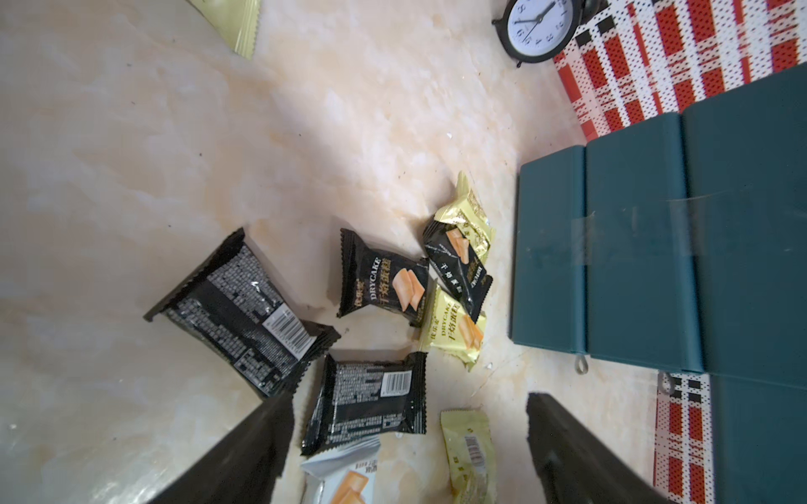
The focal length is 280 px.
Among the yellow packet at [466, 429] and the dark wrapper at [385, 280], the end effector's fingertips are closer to the dark wrapper.
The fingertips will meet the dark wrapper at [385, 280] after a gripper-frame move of 0.6 inches to the left, 0.8 inches down and 4.2 inches forward.
